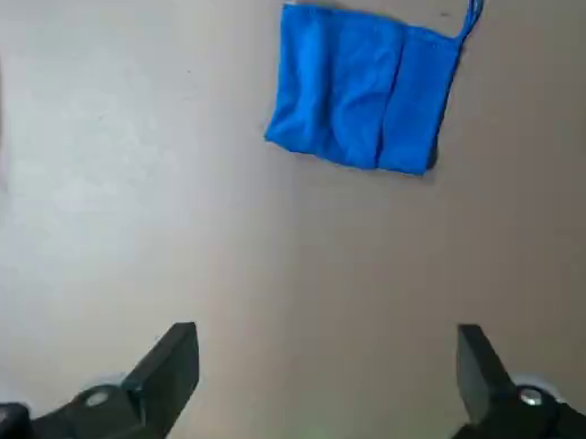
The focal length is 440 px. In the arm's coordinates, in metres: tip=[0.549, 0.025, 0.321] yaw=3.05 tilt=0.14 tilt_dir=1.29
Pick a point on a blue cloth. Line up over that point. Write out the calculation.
Blue cloth: at (365, 82)
Where the gripper would land: (354, 153)
Offset right in the picture ≈ 0.011 m
Offset up in the picture ≈ 0.071 m
Picture right, in the arm's axes = (cos(yaw), sin(yaw)) = (cos(3.05), sin(3.05)) = (-0.996, 0.091)
Picture up, in the arm's axes = (-sin(yaw), cos(yaw)) = (-0.091, -0.996)
Move = offset right * picture right + offset up * picture up = 0.011 * (-0.996, 0.091) + 0.071 * (-0.091, -0.996) = (-0.017, -0.070) m
New position = tip + move = (0.549, 0.025) + (-0.017, -0.070) = (0.532, -0.045) m
Distance to move = sqrt((-0.017)^2 + (-0.070)^2) = 0.072 m
Lined up to begin with (within 0.02 m)? 0.072 >= 0.02, so no
